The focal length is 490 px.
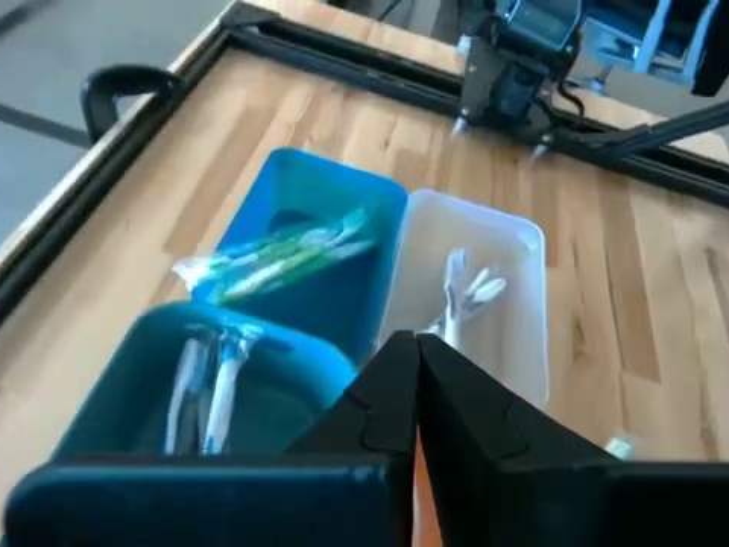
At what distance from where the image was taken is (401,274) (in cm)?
45.9

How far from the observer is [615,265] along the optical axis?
53.4cm

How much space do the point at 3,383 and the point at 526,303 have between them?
15.85 inches

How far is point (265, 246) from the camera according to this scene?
376mm

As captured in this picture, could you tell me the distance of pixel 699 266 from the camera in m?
0.56

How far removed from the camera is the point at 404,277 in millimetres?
459

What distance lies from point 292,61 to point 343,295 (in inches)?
13.99

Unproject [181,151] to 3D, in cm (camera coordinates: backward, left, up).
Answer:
(-50.2, 18.6, 12.4)

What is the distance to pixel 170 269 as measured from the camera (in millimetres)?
418

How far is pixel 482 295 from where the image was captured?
0.43 m

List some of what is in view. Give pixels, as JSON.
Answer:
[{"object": "clear bin", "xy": [467, 289]}]

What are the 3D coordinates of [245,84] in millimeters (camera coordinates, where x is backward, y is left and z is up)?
(-589, 142, 225)

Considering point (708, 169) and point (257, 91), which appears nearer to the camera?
point (257, 91)

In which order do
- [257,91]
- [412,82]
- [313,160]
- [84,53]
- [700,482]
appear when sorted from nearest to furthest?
[700,482] < [313,160] < [257,91] < [412,82] < [84,53]

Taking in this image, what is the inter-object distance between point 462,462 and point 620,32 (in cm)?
233.0

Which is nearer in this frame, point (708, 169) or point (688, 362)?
point (688, 362)

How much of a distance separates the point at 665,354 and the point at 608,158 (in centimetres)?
27.7

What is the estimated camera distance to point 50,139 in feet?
5.27
